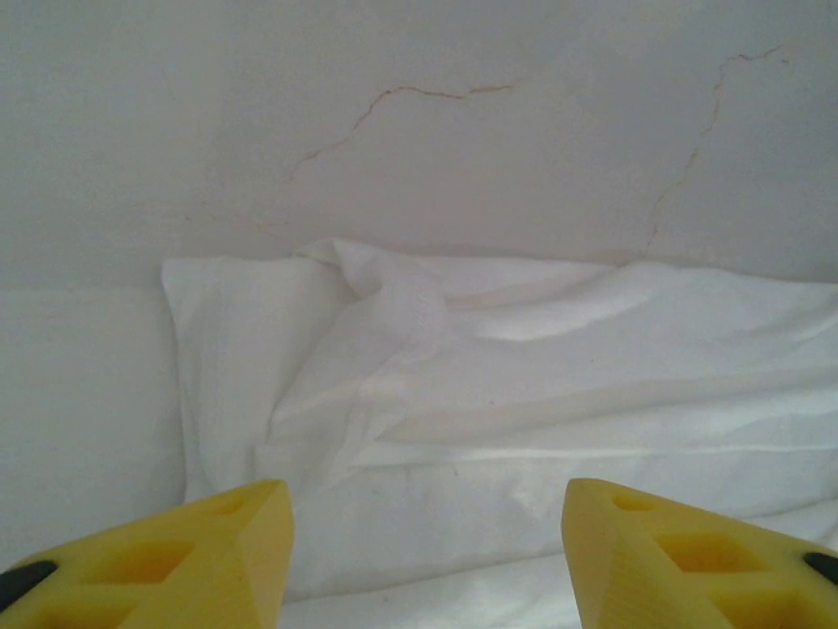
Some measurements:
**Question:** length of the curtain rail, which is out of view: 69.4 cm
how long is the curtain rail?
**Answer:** the curtain rail is 69.4 cm long.

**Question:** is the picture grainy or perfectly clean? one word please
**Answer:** grainy

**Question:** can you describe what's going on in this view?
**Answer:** a piece of white fabric lies wrinkled and partly folded over on a pale surface. the surface has a few thin brownish cracks running across it, and two gripper fingers poke in from the bottom corners.

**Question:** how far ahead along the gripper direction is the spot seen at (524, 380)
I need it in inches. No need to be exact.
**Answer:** 5

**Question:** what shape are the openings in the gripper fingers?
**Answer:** the clearest ones look roughly four-sided, with slanted edges.

